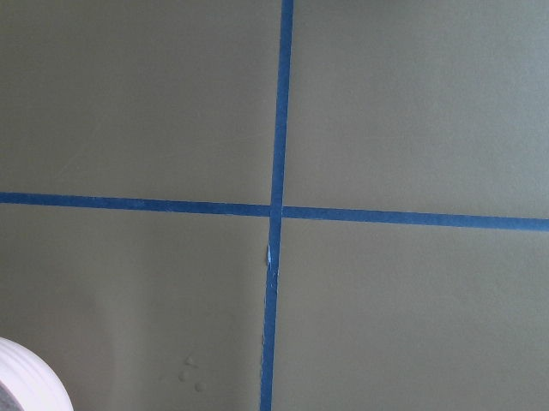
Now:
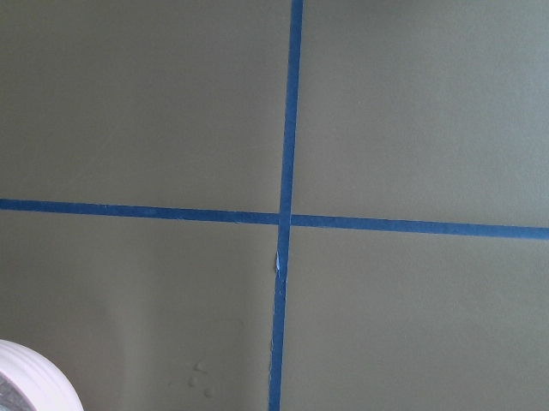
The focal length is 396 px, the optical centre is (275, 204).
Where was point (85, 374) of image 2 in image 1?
[74, 369]
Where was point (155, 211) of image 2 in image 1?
[144, 203]
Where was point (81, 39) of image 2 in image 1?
[67, 28]
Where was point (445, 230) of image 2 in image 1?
[439, 222]
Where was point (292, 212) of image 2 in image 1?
[284, 204]
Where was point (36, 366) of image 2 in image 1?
[22, 361]
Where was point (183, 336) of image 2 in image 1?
[173, 330]
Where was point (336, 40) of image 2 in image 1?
[328, 28]
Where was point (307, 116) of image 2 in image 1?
[299, 105]
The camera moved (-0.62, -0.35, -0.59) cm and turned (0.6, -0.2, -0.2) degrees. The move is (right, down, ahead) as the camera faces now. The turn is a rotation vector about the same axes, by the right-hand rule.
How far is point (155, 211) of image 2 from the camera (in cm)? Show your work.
Same point in image 1: (144, 203)
Lens distortion: small
Without the rotation = (144, 203) rotated by (-0.6, 0.2, 0.2) degrees = (146, 207)
Shift in x = 146 - 155 = -9 px, too small to triangulate
Depth ~ 35.4 cm
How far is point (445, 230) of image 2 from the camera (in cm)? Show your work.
Same point in image 1: (439, 222)
Lens distortion: small
Without the rotation = (439, 222) rotated by (-0.6, 0.2, 0.2) degrees = (441, 227)
Shift in x = 441 - 445 = -4 px, too small to triangulate
Depth ~ 34.0 cm
